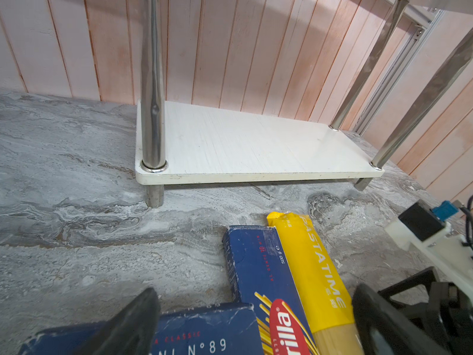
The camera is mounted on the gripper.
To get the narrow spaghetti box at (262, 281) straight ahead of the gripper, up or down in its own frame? Down.
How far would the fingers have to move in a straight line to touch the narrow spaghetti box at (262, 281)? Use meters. About 0.126 m.
